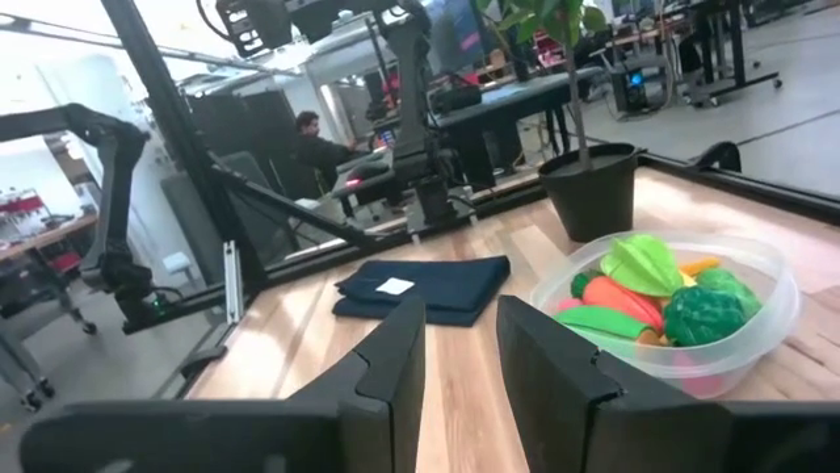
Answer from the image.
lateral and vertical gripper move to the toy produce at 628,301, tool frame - 15.4 cm right, 11.0 cm down
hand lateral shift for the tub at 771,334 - 20.2 cm right
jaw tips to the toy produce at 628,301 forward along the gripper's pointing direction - 20.6 cm
